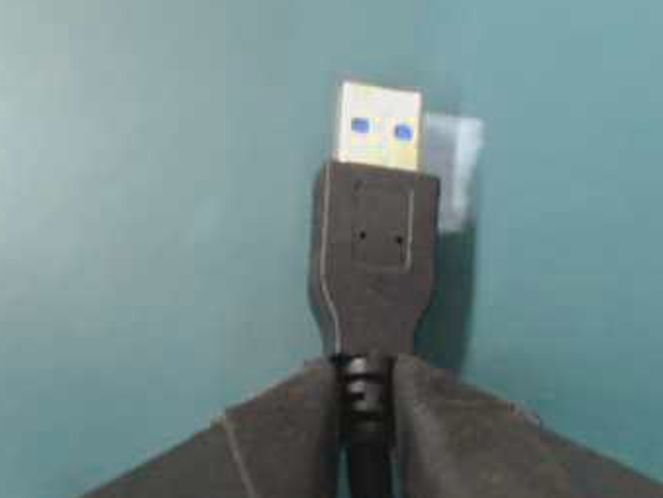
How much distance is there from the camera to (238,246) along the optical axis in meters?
0.18

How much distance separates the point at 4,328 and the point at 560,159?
8.0cm

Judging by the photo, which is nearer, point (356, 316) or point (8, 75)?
point (356, 316)

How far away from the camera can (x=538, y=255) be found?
171mm

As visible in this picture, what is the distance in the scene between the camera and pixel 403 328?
0.17m

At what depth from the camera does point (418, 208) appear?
16.9 cm

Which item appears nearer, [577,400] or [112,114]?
[577,400]

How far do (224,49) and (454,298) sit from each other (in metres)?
0.05

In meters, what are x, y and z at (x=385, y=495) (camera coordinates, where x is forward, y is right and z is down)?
(0.158, 0.007, 0.031)

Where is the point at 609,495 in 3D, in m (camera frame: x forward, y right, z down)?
(0.096, 0.021, 0.019)

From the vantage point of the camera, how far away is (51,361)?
0.17 m

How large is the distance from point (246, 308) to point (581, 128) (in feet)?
0.17

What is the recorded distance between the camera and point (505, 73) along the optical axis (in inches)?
7.11

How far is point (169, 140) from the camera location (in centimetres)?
18.2

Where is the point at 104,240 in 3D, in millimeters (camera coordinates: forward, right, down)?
(178, -31, -1)

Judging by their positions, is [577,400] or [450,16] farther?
[450,16]

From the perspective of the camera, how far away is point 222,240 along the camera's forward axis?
177 mm

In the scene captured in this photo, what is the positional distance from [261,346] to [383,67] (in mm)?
43

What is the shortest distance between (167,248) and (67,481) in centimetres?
3.5

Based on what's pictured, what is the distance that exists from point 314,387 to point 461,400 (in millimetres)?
20

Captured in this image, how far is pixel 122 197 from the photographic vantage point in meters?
0.18
